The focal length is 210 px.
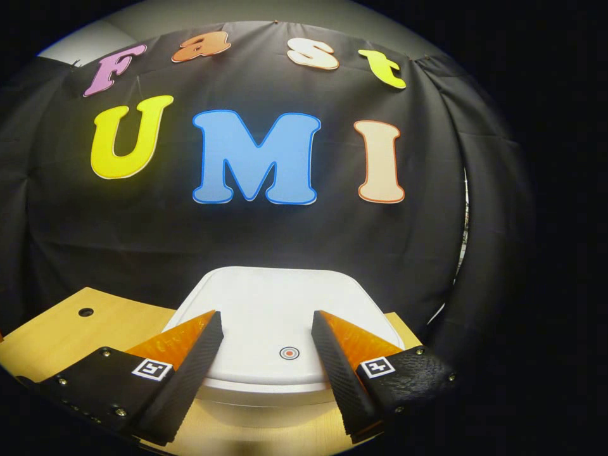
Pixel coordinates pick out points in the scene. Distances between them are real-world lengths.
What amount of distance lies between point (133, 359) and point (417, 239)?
0.767 meters

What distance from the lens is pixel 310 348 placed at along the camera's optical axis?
0.136 meters

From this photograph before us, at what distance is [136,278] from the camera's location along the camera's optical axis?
1.513 feet

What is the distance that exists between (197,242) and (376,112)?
2.404ft

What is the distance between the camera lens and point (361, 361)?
8.0 centimetres

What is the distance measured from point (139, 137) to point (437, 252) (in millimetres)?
1094

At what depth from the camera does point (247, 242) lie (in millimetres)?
532

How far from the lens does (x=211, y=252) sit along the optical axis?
0.514m

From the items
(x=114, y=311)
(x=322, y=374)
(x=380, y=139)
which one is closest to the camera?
(x=322, y=374)

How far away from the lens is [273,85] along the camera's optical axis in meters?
0.464

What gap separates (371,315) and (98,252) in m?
0.758

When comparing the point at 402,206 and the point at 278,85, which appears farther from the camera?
the point at 402,206

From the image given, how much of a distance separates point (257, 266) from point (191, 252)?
194 mm

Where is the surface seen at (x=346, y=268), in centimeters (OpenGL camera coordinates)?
(13.6, -13.9, -61.1)

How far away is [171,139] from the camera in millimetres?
423

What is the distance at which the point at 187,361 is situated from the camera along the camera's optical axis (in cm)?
6.8

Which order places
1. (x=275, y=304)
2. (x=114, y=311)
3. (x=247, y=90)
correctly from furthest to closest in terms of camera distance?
(x=247, y=90), (x=114, y=311), (x=275, y=304)

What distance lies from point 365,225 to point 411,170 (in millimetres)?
283

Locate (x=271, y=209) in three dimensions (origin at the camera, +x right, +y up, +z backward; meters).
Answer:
(-0.085, 0.056, -0.529)

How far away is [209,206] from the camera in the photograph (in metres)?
0.490

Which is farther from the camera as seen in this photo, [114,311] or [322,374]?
[114,311]

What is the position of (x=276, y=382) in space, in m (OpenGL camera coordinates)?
(-0.012, -0.117, -0.097)

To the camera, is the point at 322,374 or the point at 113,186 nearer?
the point at 322,374
